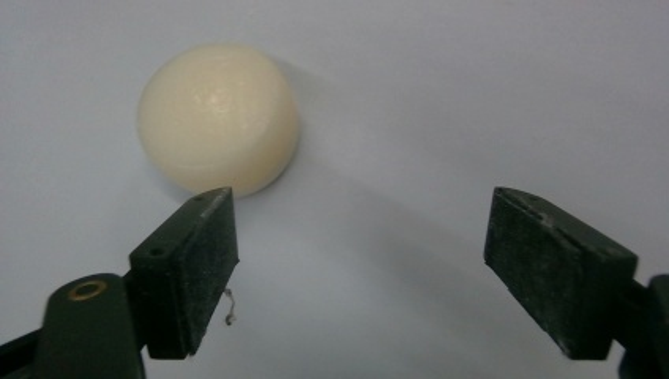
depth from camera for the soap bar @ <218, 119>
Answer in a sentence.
The camera is 0.132 metres from the soap bar @ <218, 119>.
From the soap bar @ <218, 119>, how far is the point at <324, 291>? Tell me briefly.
Roughly 0.082 metres in a straight line.
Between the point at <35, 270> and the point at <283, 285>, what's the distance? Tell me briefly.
Best guess: 0.122 metres.
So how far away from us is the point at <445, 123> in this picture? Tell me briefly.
About 0.162 metres.
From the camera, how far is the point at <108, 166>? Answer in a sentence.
It's about 0.176 metres away.
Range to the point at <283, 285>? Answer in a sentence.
I'd estimate 0.148 metres.
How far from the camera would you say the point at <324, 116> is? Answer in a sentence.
Its depth is about 0.170 metres.
